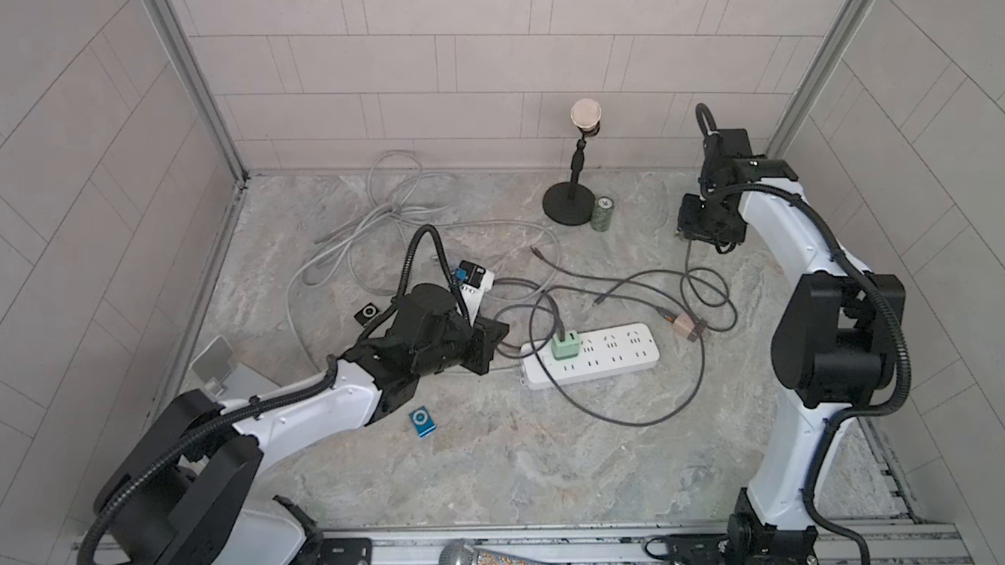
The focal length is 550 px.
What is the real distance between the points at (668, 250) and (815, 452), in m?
0.537
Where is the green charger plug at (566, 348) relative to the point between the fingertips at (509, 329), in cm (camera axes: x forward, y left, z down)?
4.8, -9.3, 4.0
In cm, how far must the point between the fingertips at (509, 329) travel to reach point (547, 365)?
11.5
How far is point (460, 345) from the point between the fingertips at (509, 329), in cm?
12.3
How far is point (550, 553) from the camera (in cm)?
75.4
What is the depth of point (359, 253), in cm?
106.8
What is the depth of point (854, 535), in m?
0.661
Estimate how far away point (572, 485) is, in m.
0.808
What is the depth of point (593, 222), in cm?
110.0
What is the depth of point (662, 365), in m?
0.927
